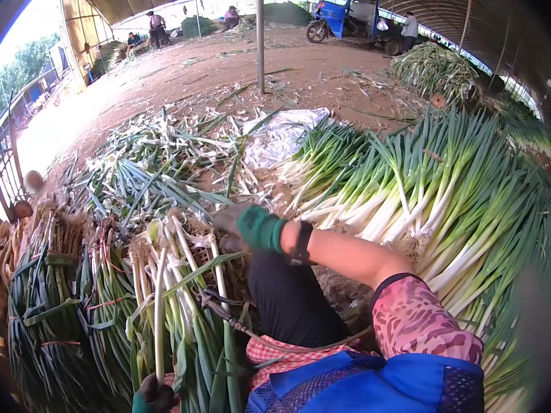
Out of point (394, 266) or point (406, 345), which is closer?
point (406, 345)

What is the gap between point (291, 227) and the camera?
387 mm

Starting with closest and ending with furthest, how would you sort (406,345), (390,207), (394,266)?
(406,345)
(394,266)
(390,207)

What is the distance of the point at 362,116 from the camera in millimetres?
1598

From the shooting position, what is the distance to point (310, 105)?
5.356ft

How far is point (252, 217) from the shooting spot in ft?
1.33

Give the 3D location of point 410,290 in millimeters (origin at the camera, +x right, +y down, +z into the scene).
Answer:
(182, 112, 226)

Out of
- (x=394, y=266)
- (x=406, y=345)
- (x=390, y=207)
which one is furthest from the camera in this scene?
(x=390, y=207)

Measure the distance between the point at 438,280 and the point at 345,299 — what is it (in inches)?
14.93

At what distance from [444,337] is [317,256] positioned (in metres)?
0.26

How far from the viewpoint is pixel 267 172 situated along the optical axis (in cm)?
117.9

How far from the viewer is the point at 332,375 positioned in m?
0.23

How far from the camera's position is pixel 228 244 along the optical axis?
1.423ft

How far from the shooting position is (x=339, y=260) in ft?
1.15

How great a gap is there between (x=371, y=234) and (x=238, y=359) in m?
0.56

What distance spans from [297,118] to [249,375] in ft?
5.22

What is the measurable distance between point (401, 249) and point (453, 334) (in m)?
0.46

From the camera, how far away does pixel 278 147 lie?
1328mm

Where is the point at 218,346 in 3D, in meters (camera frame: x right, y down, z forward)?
(-0.157, 0.380, 0.473)

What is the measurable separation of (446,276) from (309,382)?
1.813 ft

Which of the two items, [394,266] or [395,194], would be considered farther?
[395,194]

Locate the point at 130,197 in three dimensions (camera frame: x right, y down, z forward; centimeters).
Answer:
(-84.2, -5.5, 102.0)
